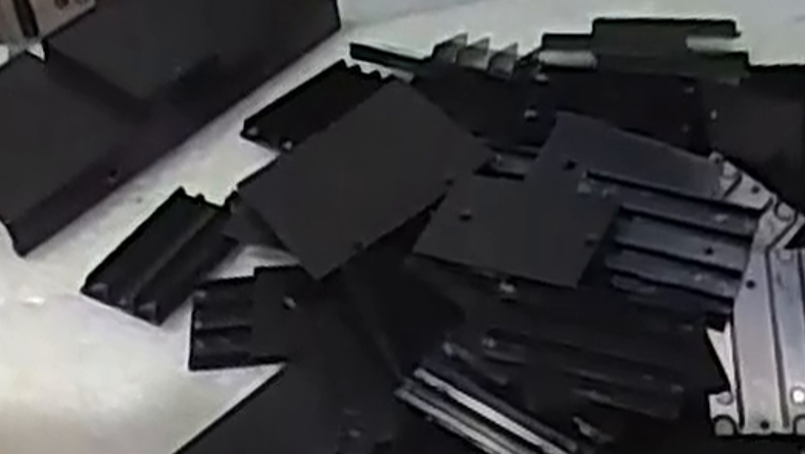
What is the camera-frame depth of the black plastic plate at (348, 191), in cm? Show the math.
Edges: (274, 236), (449, 117)
Real span across the line of sight ≈ 7.2 cm
Span in the image = √((449 - 274)² + (236 - 117)²) = 212 px
Focal length ≈ 1230 px
Depth = focal length · real span / span in the image = 1230 · 7.2 / 212 = 41.8 cm
